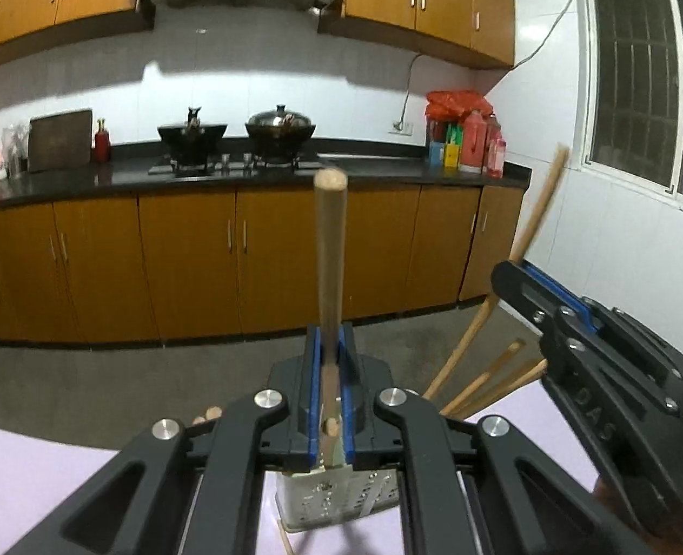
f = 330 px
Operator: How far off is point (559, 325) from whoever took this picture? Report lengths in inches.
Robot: 4.2 in
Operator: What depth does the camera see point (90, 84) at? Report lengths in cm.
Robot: 112.2 cm
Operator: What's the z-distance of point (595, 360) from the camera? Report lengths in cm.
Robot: 8.2 cm
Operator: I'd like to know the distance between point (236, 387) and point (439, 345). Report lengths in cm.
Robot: 96.8 cm
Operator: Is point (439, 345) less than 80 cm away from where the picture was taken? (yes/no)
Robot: no
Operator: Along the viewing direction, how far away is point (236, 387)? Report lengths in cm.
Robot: 121.7 cm
